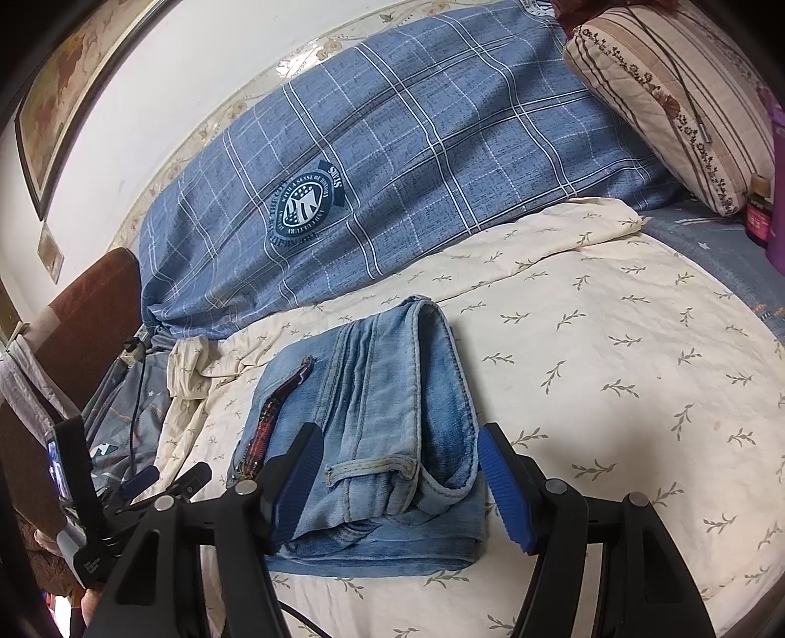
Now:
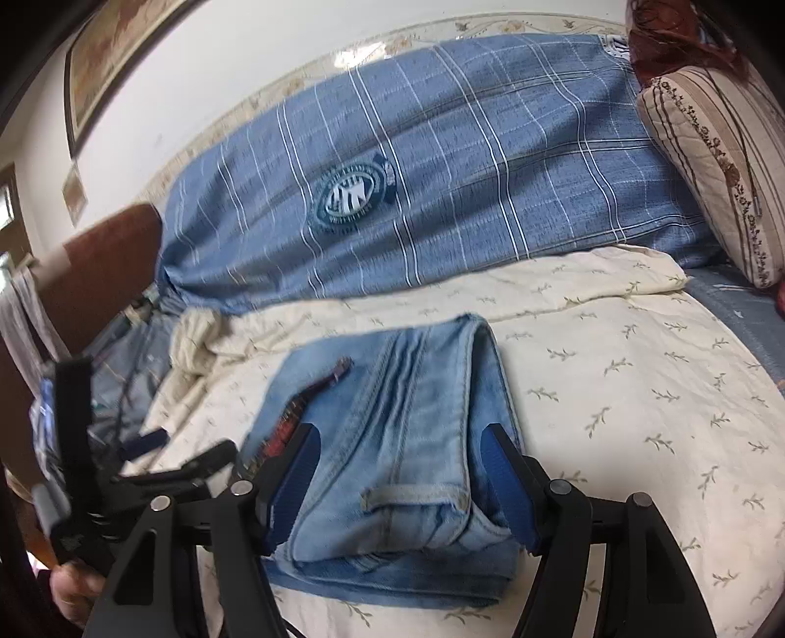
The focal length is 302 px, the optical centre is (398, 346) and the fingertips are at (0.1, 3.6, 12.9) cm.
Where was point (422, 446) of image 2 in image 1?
[380, 424]
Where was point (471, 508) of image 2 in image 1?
[420, 473]
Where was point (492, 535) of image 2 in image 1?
[444, 497]
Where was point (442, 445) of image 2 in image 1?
[398, 421]
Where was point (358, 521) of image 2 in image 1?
[325, 497]
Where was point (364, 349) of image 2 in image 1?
[324, 346]
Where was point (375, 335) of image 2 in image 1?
[332, 332]
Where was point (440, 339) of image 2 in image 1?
[388, 324]
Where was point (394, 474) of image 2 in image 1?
[352, 452]
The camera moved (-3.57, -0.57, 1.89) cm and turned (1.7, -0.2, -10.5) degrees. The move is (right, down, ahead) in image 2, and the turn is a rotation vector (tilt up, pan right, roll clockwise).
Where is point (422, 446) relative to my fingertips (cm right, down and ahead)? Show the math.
In image 1: (380, 424)
Lens distortion: small
Without the rotation = (380, 424) rotated by (-1.7, 0.2, 10.5) degrees = (366, 429)
Disparity in x = 366 - 422 = -56 px
Pixels from centre = 366 - 398 = -32 px
Depth = (focal length * move right - pixels from centre * move ahead) / disparity = (302 * (-3.57) - (-32) * 1.89) / (-56) = (-1078.14 - (-60.48)) / (-56) = -1017.66 / (-56) = 18.2 cm
Right of the camera ~ 1.6 cm
Down from the camera ~ 6.3 cm
From the fingertips = (right, down, depth) - fingertips = (1.6, 6.3, 18.2) - (0.1, 3.6, 12.9) = (1.5, 2.7, 5.3) cm
Between the fingers? no
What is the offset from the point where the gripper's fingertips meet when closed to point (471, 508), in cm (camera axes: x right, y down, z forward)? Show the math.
In image 1: (420, 473)
Lens distortion: too large to triangulate
Depth by eye ~ 12.7 cm
Right of the camera ~ 3.5 cm
Down from the camera ~ 7.8 cm
From the fingertips = (right, down, depth) - fingertips = (3.5, 7.8, 12.7) - (0.1, 3.6, 12.9) = (3.4, 4.2, -0.2) cm
Between the fingers? no
